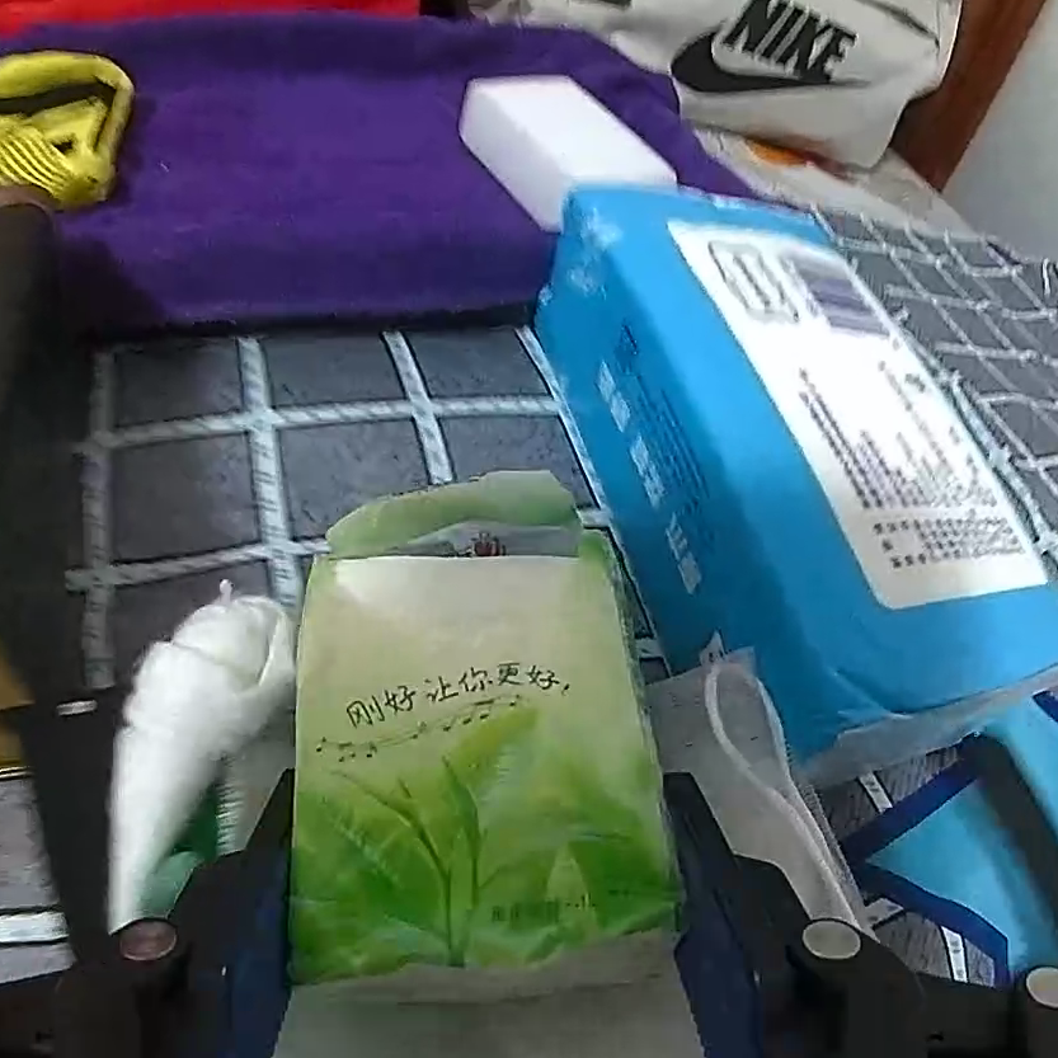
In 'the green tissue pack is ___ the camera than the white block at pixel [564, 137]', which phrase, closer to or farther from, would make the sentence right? closer to
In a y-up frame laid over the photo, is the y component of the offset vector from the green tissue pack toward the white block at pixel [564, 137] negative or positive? positive
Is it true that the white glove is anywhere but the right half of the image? yes
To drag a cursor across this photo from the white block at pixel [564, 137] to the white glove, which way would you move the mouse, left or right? left
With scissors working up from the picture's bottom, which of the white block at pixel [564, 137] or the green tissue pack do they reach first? the green tissue pack
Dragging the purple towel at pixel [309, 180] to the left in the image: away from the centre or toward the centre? away from the centre
